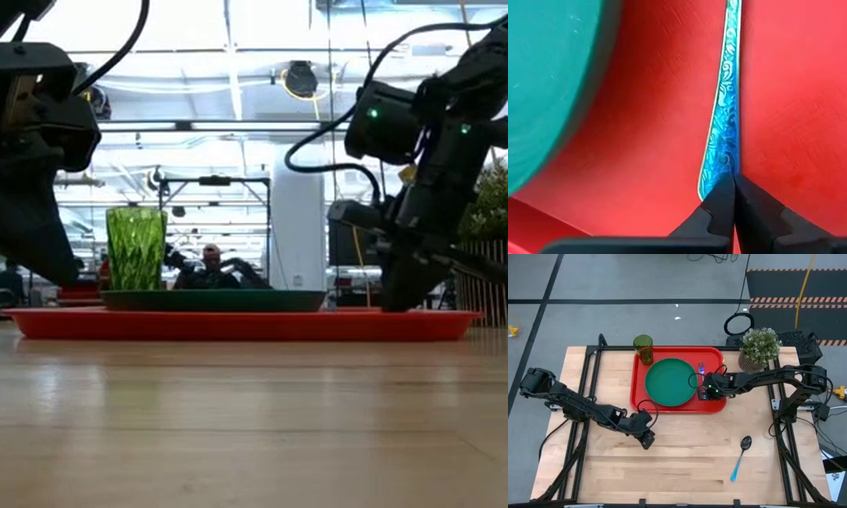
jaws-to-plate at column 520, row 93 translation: left 4.8 inches, up 1.2 inches, forward 2.2 inches
